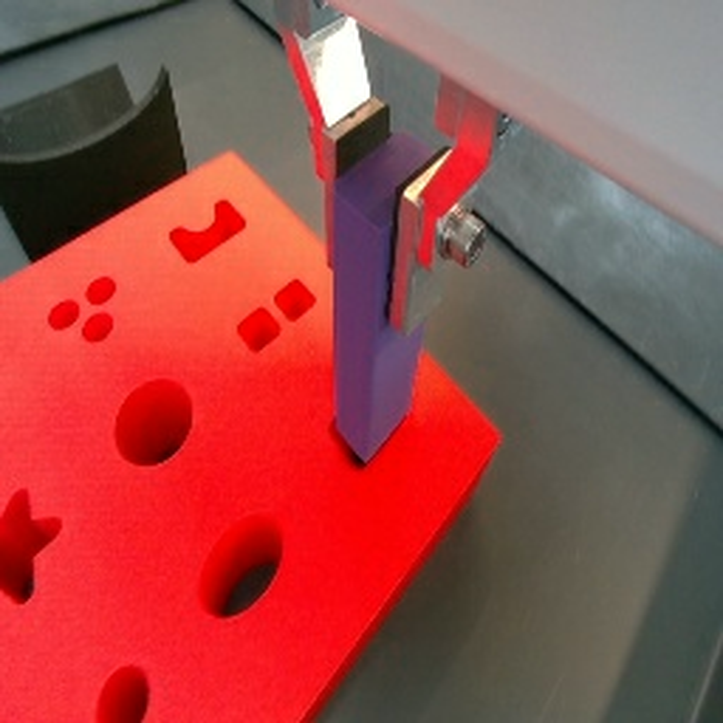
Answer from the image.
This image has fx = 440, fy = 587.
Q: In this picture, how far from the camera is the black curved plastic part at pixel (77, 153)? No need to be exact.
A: ~282 millimeters
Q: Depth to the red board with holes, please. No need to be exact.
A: ~185 millimeters
